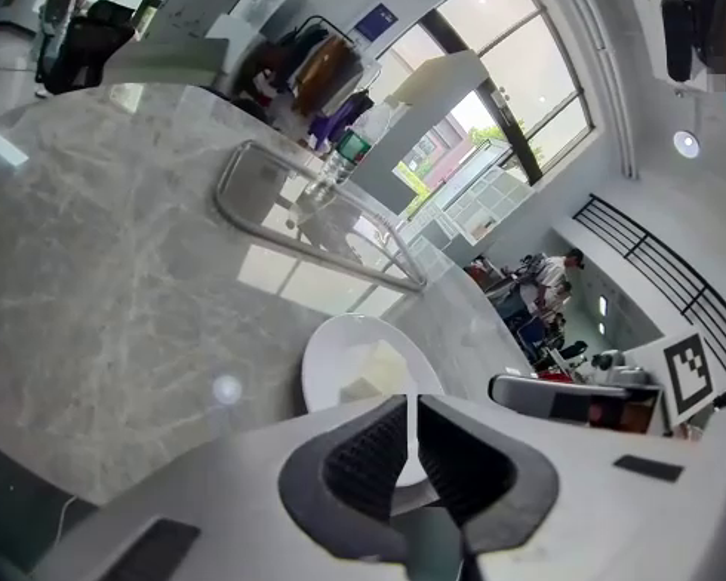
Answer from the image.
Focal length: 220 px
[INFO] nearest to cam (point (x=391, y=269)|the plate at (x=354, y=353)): The plate at (x=354, y=353)
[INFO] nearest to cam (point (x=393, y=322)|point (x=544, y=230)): Point (x=393, y=322)
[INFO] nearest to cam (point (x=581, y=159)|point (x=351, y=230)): Point (x=351, y=230)
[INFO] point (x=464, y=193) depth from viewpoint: 10.6 ft
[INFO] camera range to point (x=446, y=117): 9.5 ft
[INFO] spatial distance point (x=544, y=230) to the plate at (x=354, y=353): 18.0 ft
